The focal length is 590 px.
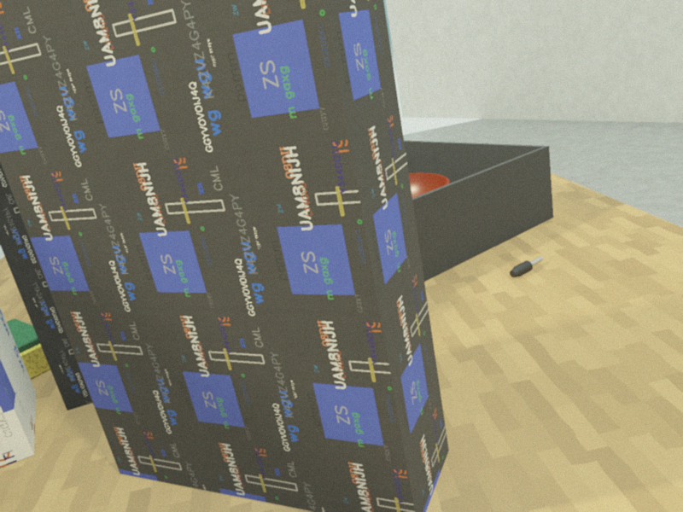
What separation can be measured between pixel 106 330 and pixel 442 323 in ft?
0.794

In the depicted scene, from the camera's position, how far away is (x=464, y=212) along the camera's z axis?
533 millimetres

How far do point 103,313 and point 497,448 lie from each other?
21.1 cm

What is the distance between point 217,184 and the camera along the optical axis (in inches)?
9.23

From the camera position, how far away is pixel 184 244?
0.254 metres

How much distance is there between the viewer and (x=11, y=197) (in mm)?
373

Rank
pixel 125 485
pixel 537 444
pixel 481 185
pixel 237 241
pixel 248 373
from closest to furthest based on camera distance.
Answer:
1. pixel 237 241
2. pixel 248 373
3. pixel 537 444
4. pixel 125 485
5. pixel 481 185

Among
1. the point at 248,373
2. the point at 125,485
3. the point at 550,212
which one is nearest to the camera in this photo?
the point at 248,373

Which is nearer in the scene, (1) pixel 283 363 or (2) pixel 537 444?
(1) pixel 283 363

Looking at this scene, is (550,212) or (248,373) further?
(550,212)

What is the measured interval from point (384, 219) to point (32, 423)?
314 mm

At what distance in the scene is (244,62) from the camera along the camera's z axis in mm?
209

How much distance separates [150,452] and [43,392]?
181mm

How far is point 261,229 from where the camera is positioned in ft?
0.769

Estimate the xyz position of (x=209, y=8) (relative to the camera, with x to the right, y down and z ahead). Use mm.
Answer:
(-46, -86, 206)

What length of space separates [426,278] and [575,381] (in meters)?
0.191

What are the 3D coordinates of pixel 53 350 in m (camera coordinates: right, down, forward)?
(-0.198, 0.065, 0.407)

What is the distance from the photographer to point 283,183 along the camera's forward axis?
0.222m

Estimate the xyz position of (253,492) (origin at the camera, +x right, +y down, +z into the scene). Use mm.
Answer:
(-44, 120, 300)

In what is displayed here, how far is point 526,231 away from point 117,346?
420 millimetres

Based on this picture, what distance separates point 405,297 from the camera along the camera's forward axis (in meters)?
0.253

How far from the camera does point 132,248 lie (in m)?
0.267
